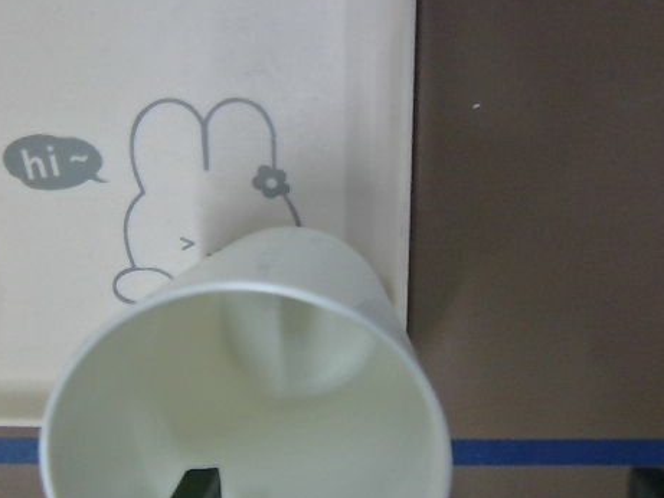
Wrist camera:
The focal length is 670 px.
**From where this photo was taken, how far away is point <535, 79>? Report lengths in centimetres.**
18 cm

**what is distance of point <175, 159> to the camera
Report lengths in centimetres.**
20 cm

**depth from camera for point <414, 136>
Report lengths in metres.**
0.19 m

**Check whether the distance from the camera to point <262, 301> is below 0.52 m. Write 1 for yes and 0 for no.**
1

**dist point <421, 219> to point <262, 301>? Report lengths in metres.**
0.05 m

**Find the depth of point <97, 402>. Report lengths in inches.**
6 in

